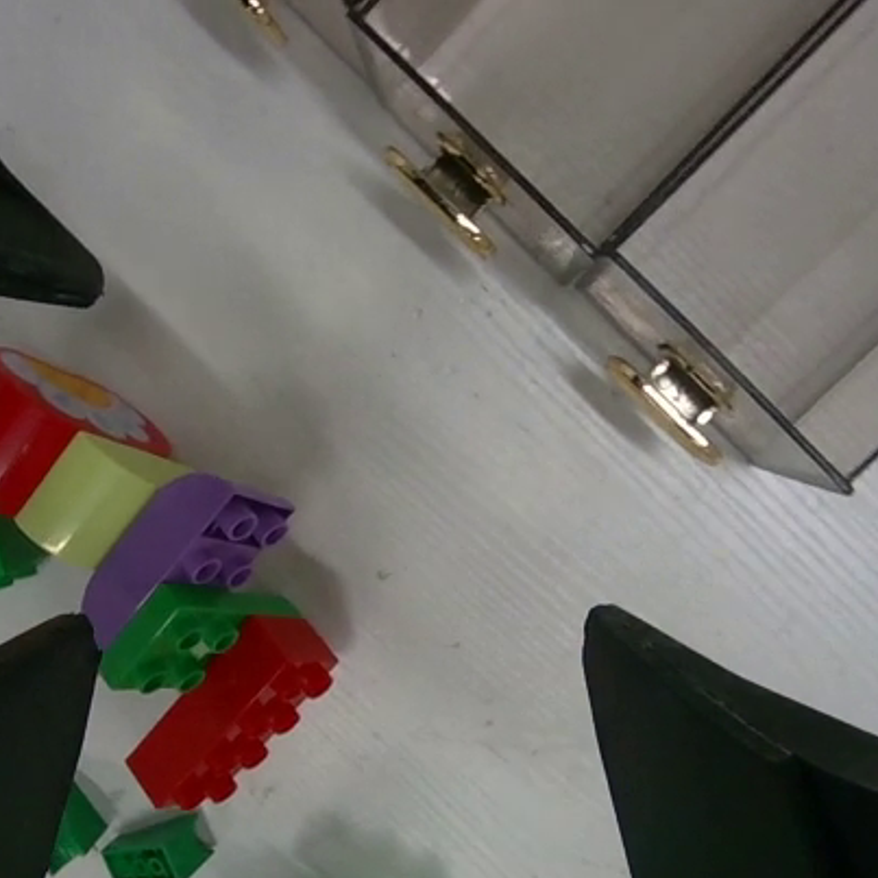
Moving left or right — which one takes the gripper away from the purple brick at pixel (201, 534)? right
Does the straight-line distance between the gripper's fingertips and the green plastic brick at pixel (181, 628) exceed 4 cm? yep
Would moving the gripper ahead by 10 cm carry its fingertips past the purple brick at pixel (201, 534)? yep
